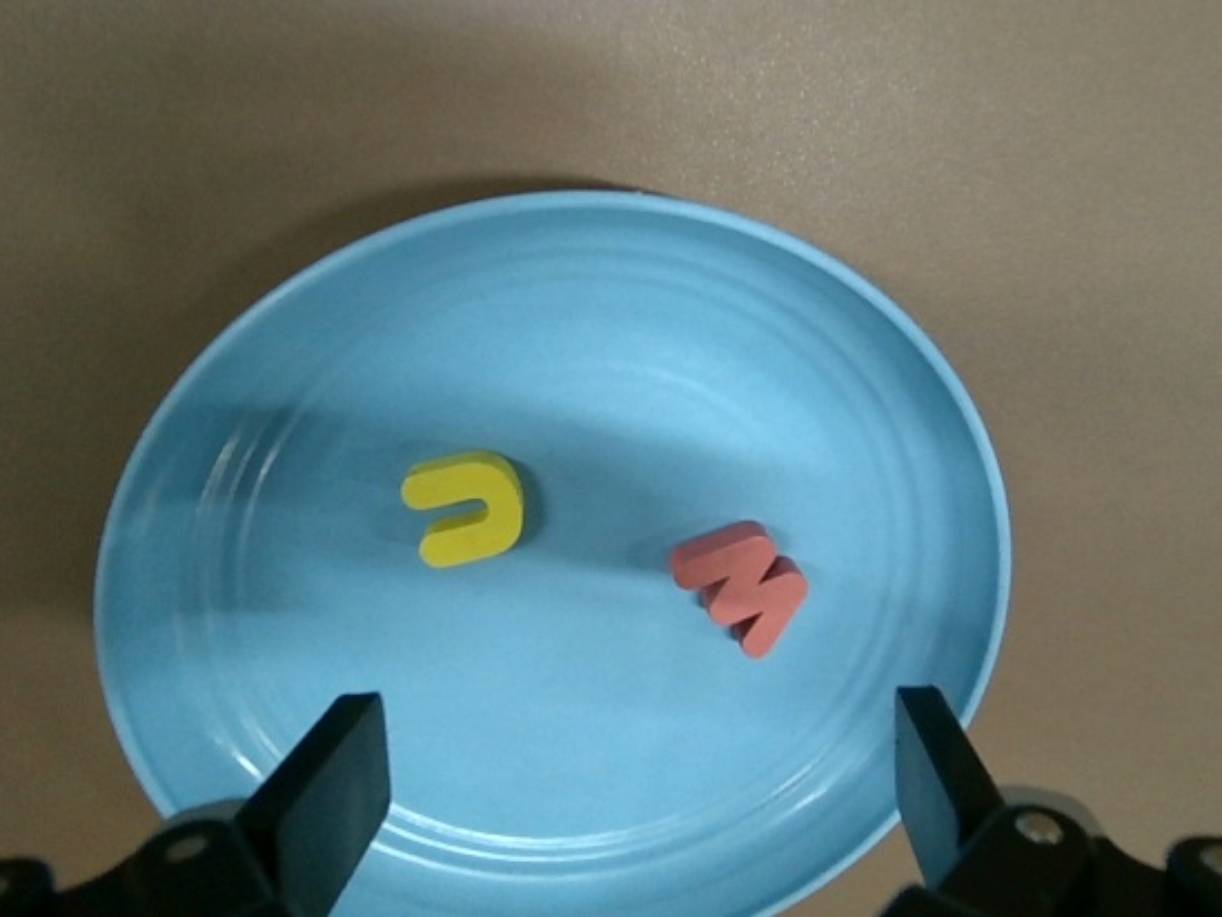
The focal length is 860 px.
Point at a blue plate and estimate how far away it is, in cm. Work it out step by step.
Pixel: (682, 372)
Endpoints: (103, 554), (1009, 554)
Span in pixels = 1009 - 103 = 906 px
Physical span ≈ 19.0 cm
Depth = focal length · physical span / span in pixels = 860 · 19.0 / 906 = 18.0 cm
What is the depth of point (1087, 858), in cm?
9.9
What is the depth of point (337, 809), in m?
0.13
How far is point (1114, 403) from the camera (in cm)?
22.3
